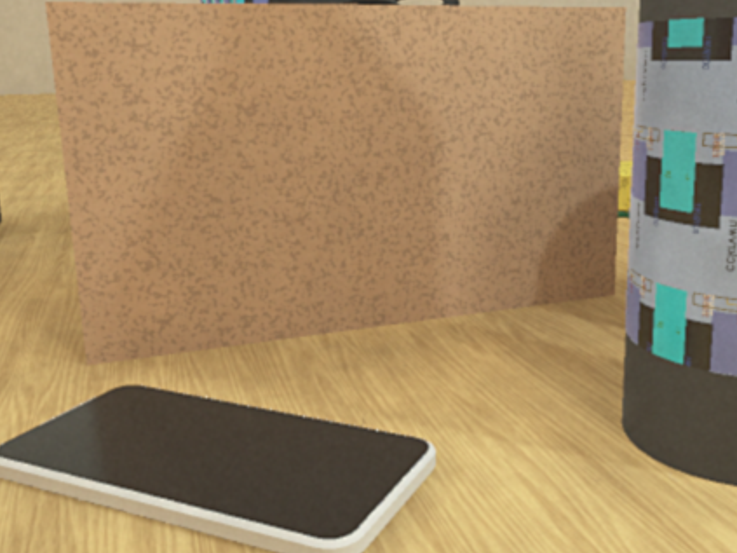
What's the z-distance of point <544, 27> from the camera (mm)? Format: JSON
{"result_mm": 432}
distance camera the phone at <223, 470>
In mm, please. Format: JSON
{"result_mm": 283}
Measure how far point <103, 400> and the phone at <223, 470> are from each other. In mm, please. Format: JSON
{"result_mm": 87}
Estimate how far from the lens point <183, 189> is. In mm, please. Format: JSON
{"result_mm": 400}
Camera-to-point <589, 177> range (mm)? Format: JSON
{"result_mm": 463}
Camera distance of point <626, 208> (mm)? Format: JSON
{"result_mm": 706}
